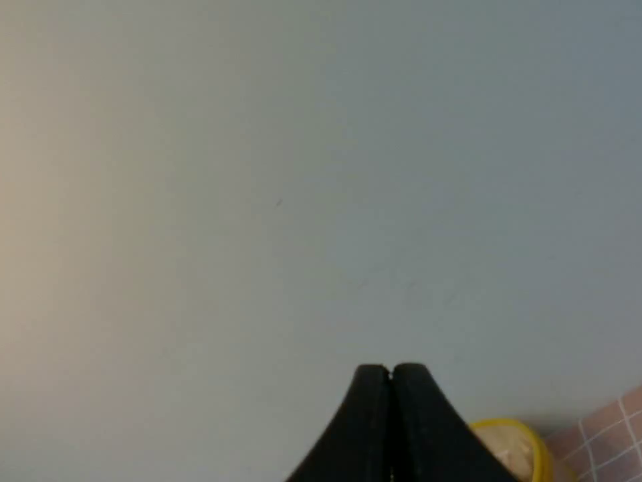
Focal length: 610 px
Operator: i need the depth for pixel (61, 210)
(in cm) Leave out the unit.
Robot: 65.7
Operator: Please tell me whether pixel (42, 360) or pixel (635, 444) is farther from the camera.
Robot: pixel (42, 360)
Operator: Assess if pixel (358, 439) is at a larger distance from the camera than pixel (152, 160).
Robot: No
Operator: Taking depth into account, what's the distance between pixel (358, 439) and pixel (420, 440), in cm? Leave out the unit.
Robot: 0.9
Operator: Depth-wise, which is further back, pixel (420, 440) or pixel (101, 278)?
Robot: pixel (101, 278)
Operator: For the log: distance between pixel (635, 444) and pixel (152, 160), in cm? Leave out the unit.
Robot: 53.6
